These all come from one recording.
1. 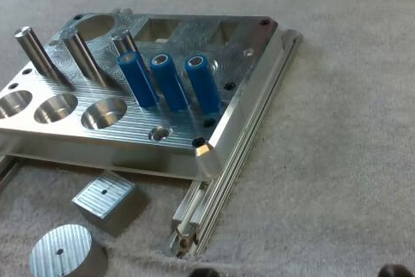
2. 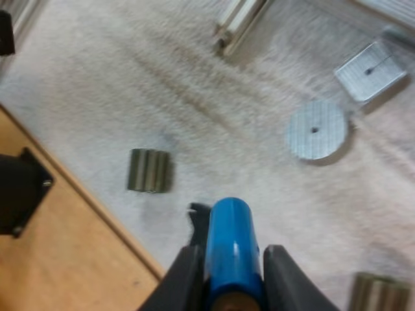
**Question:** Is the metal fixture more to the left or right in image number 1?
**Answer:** Left

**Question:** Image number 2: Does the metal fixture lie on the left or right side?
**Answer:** Right

